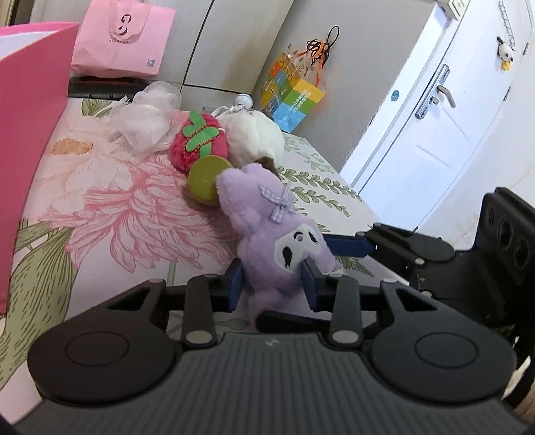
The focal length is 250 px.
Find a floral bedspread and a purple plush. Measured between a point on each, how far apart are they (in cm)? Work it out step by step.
Floral bedspread: pixel (110, 214), depth ≈ 15.4 cm
Purple plush: pixel (271, 234), depth ≈ 15.4 cm
Gap across the image ≈ 11.6 cm
Depth gap = 15.4 − 15.4 = 0.0 cm
Distance = √(gap across the image² + depth gap²) = √(11.6² + 0.0²) = 11.6 cm
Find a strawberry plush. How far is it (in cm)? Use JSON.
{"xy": [197, 144], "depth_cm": 20.5}
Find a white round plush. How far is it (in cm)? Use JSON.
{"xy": [254, 137], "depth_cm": 22.1}
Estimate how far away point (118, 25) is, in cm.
51.5
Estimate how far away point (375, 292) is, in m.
0.09
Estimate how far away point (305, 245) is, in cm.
16.3
